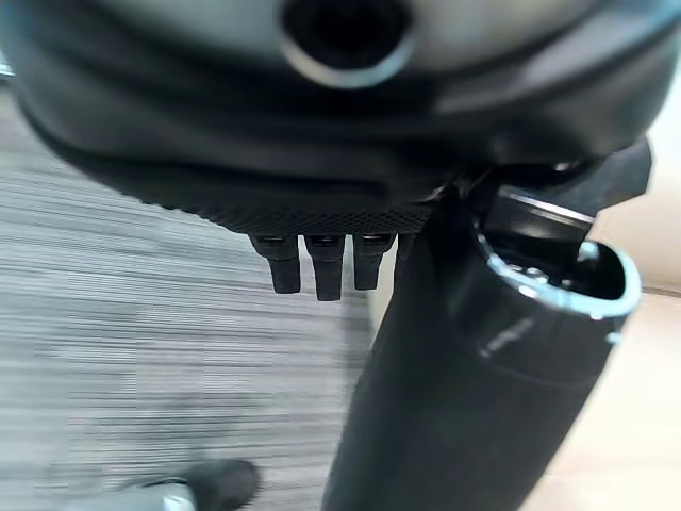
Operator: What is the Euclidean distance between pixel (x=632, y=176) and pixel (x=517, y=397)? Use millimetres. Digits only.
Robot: 53
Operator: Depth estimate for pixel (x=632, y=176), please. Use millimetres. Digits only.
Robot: 68
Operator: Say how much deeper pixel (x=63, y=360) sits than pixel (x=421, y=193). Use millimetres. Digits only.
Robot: 406
